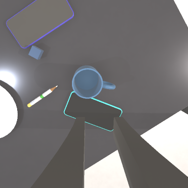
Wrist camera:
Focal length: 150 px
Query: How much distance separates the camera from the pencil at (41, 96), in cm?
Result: Roughly 39.3 centimetres
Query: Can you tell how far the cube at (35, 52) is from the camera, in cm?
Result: Roughly 34.7 centimetres
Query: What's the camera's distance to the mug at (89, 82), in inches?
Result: Roughly 15.7 inches
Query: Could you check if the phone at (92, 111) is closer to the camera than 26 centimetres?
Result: No
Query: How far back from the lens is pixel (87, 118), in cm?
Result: Roughly 42.1 centimetres
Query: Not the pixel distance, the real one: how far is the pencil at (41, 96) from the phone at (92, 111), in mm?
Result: Roughly 148 millimetres
